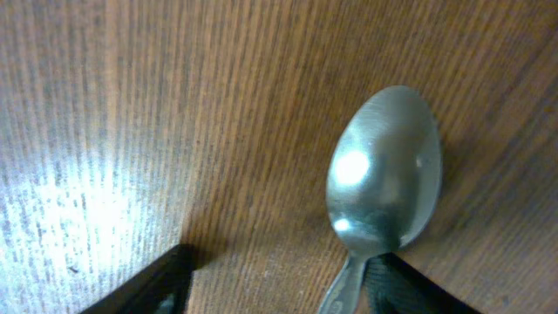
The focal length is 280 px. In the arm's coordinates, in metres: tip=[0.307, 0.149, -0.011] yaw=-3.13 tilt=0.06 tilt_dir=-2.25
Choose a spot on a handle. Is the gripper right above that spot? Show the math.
Handle: pixel (350, 279)
Spot straight below the gripper: (277, 253)
Gap right in the image ~ 0.025 m
Gap up in the image ~ -0.007 m
Image right, in the arm's axes = (cos(yaw), sin(yaw)) = (cos(-3.13), sin(-3.13)) = (-1.000, -0.012)
Image up, in the arm's axes = (-sin(yaw), cos(yaw)) = (0.012, -1.000)
Move = gap right * image right + gap up * image up = 0.025 * (-1.000, -0.012) + (-0.007) * (0.012, -1.000) = (-0.025, 0.007) m
Goal = tip + move = (0.307, 0.149) + (-0.025, 0.007) = (0.282, 0.156) m
Length of the move = sqrt((-0.025)**2 + 0.007**2) = 0.026 m
Lined up (within 0.02 m)? 0.026 >= 0.02, so no
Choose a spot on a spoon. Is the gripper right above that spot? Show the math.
Spoon: pixel (384, 174)
Spot straight below the gripper: (277, 253)
Gap right in the image ~ 0.028 m
Gap up in the image ~ 0.035 m
Image right, in the arm's axes = (cos(yaw), sin(yaw)) = (cos(-3.13), sin(-3.13)) = (-1.000, -0.012)
Image up, in the arm's axes = (-sin(yaw), cos(yaw)) = (0.012, -1.000)
Move = gap right * image right + gap up * image up = 0.028 * (-1.000, -0.012) + 0.035 * (0.012, -1.000) = (-0.028, -0.035) m
Goal = tip + move = (0.307, 0.149) + (-0.028, -0.035) = (0.279, 0.114) m
Length of the move = sqrt((-0.028)**2 + (-0.035)**2) = 0.045 m
Lined up (within 0.02 m)? 0.045 >= 0.02, so no
